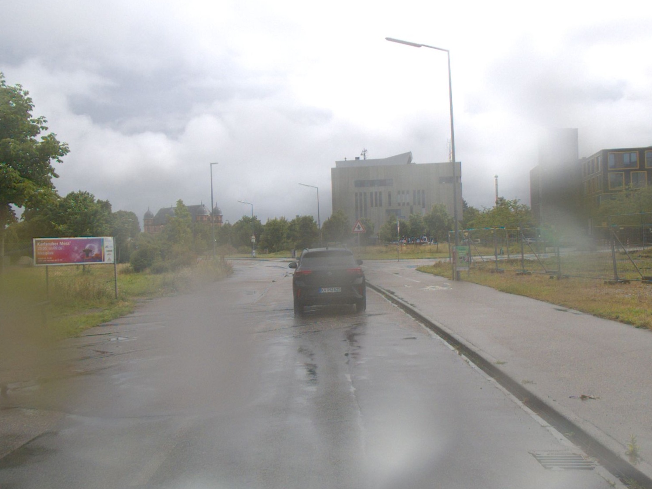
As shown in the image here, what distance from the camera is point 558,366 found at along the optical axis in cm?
844

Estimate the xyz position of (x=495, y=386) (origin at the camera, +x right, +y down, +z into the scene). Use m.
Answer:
(1.88, 1.50, 7.85)

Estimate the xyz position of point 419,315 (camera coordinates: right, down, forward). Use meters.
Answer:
(2.08, 1.51, 15.70)

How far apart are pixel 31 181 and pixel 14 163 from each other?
1.09 m

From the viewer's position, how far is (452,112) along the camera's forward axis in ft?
87.8

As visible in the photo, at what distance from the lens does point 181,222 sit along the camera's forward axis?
185 feet

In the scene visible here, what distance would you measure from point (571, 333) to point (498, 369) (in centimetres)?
292

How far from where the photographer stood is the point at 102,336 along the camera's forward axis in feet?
46.5

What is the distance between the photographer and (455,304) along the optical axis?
17004 mm

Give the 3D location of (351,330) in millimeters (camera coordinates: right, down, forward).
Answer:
(593, 1877, 16274)

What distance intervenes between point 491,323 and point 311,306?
4836mm

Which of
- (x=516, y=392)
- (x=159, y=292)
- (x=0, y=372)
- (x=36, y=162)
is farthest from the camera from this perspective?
(x=159, y=292)

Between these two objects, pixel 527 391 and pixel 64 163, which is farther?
pixel 64 163

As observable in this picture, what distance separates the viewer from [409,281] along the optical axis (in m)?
27.7

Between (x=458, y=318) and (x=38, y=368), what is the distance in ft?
25.0

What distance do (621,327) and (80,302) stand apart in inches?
658

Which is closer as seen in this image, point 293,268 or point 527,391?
point 527,391

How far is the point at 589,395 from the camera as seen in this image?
267 inches

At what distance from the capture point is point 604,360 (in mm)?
8713

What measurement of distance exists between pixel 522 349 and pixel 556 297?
7830 mm

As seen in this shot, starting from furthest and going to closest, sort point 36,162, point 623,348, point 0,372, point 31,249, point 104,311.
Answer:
point 36,162, point 31,249, point 104,311, point 0,372, point 623,348

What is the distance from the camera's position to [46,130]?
23108 mm

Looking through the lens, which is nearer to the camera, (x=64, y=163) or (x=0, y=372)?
(x=0, y=372)
